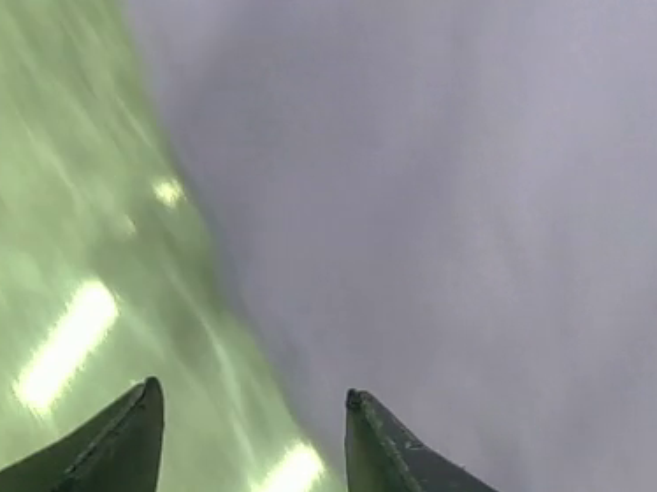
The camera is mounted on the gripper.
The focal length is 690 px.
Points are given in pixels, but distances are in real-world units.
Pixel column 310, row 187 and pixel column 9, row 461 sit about 14.4 centimeters from each other.
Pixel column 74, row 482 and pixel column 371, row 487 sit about 4.5 centimeters from each other.
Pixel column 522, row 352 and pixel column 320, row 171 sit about 10.2 centimeters from each other.
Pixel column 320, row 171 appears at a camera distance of 23.9 centimeters.
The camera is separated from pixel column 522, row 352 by 26.1 centimeters.
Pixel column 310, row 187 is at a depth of 23.9 centimeters.
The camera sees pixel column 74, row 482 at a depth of 8.6 centimeters.
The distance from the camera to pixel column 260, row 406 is 24.5 centimeters.
